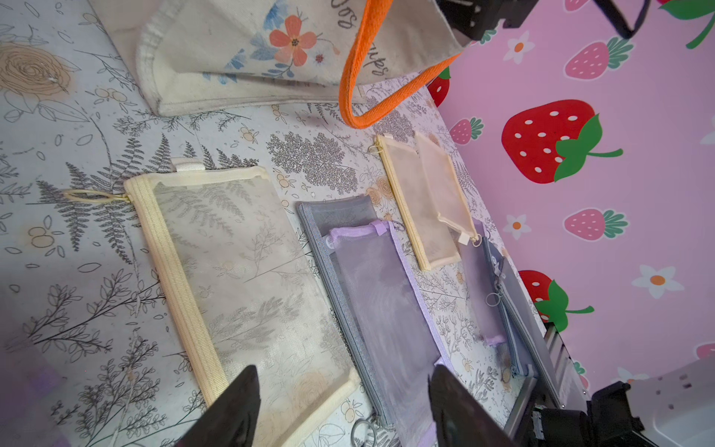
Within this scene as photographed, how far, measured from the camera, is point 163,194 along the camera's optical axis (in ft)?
0.672

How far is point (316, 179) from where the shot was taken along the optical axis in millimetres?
316

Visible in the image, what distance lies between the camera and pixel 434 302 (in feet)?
1.196

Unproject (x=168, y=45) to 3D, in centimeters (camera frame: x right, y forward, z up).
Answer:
(-14.7, 20.4, 14.3)

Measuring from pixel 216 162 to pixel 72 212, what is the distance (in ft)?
0.352

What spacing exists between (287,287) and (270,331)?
1.56 inches

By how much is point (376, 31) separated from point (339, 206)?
0.588 feet

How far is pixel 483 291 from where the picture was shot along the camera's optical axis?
435 millimetres

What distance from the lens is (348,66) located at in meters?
0.212

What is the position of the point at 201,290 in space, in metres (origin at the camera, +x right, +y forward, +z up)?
(-0.116, 0.197, -0.043)

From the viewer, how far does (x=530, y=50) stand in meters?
0.577

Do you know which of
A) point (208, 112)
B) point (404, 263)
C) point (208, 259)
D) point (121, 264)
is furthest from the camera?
point (404, 263)

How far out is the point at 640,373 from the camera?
51.2 cm

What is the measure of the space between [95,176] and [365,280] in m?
0.251

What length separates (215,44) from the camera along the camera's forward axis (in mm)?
209

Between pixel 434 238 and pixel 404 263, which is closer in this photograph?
pixel 404 263

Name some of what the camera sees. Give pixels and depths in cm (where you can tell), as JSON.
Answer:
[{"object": "grey-lilac pouch", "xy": [379, 301], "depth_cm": 29.5}, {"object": "cream mesh pouch", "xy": [239, 270]}]
